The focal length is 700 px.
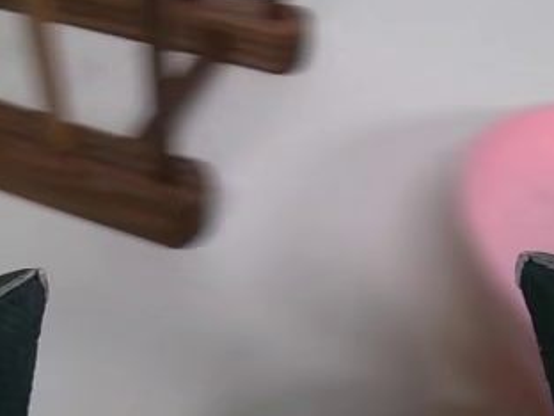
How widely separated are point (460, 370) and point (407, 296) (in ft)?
0.090

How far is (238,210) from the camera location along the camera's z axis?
237mm

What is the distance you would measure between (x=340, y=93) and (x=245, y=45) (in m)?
0.043

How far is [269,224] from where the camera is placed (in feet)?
0.763

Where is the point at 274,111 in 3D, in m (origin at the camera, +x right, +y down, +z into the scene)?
(-0.001, -0.038, 0.280)

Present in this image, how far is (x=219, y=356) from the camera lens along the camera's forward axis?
0.648ft

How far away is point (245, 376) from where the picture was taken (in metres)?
0.194

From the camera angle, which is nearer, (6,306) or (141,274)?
(6,306)

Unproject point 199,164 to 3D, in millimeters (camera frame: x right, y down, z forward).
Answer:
(-25, -14, 223)

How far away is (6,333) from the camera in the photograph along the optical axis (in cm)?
8.2

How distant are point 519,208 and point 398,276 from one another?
0.050 m

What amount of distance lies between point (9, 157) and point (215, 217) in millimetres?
70

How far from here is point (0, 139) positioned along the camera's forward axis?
0.733 feet

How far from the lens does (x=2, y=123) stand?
0.746 feet

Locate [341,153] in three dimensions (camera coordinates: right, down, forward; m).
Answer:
(0.023, -0.020, 0.261)

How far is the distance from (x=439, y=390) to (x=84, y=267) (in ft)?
0.366

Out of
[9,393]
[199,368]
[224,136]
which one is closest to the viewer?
[9,393]

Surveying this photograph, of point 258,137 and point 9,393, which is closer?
point 9,393

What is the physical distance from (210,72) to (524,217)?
0.139 meters

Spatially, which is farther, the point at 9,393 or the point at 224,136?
the point at 224,136

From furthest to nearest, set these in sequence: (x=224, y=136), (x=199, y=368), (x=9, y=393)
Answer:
(x=224, y=136) → (x=199, y=368) → (x=9, y=393)

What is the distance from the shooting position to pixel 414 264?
0.222 m

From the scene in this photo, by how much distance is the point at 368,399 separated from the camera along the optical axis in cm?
19.1
